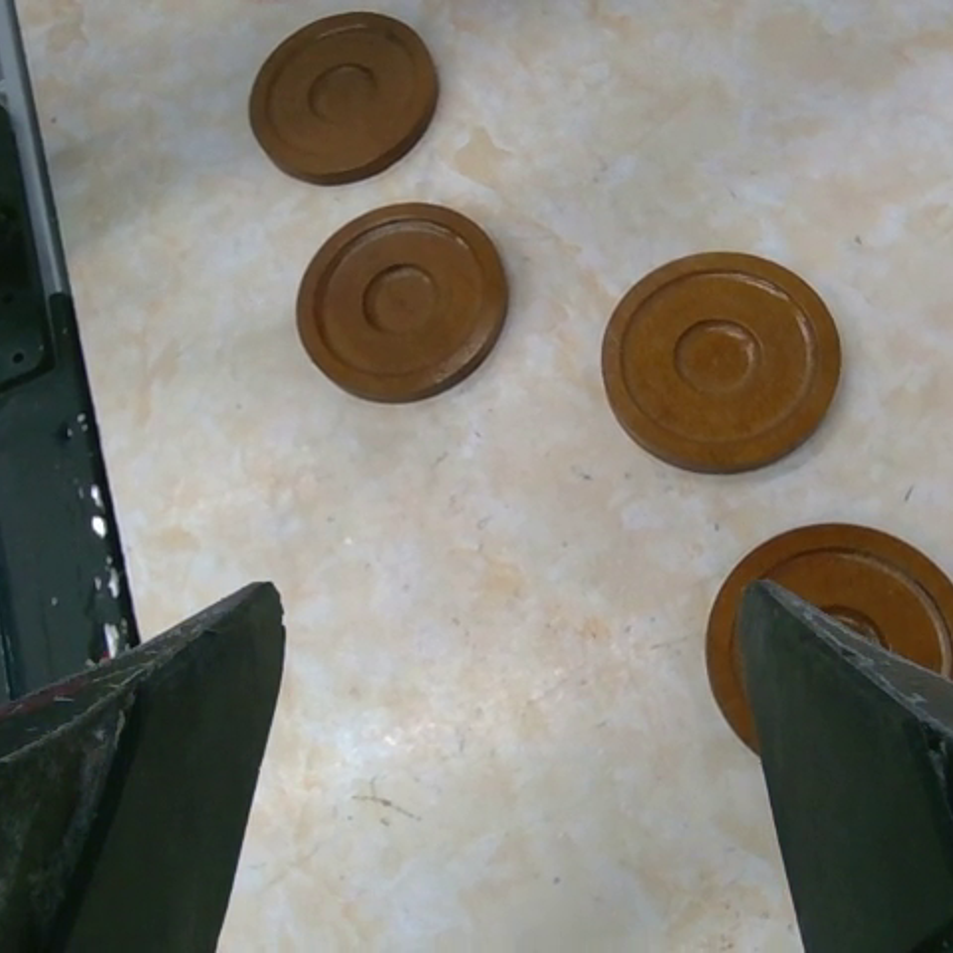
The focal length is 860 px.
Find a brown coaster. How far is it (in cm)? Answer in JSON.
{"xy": [348, 80], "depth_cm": 48.5}
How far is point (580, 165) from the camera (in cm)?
45.5
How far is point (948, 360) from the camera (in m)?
0.393
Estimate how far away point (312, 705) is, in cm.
39.3
